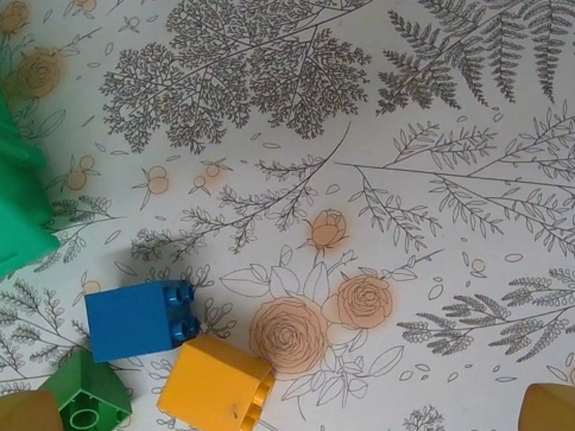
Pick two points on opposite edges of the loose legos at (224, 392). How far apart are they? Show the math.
True size ≈ 4.7 cm
Endpoints: (173, 367), (261, 410)
Size in pixels = √((261 - 173)² + (410 - 367)²) = 98 px
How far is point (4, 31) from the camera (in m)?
0.27
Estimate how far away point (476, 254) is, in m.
0.22
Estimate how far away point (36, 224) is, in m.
0.21
